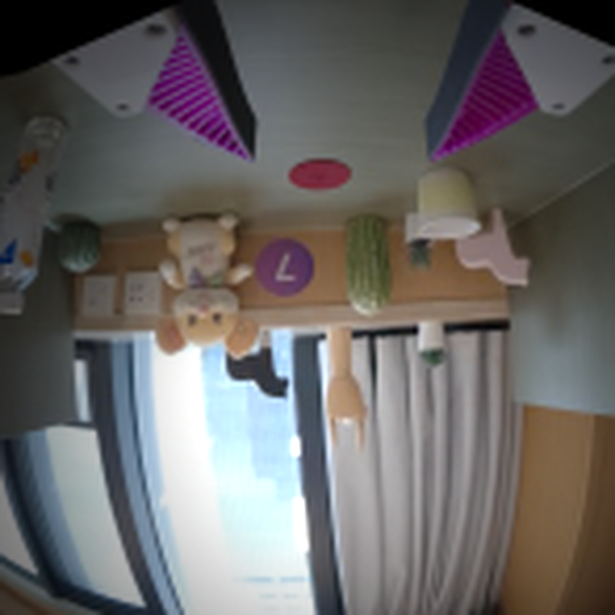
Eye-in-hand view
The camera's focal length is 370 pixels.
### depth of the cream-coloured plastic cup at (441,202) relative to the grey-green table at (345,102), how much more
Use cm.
Estimated 12.9 cm.

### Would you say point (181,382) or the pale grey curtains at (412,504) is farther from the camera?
Point (181,382) lies farther out.

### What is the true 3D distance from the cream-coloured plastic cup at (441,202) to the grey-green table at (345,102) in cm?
Just about 20.8 cm.

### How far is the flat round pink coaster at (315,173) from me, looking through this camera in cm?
The depth is 49.9 cm.

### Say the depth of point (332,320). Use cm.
Its depth is about 72.8 cm.

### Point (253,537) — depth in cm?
Its depth is about 124.3 cm.

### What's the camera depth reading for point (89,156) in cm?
Somewhere near 38.7 cm.

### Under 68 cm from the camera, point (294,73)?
yes

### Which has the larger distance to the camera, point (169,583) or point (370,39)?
Point (169,583) is the more distant one.

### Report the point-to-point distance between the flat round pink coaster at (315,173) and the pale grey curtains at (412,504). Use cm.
Estimated: 97.6 cm.

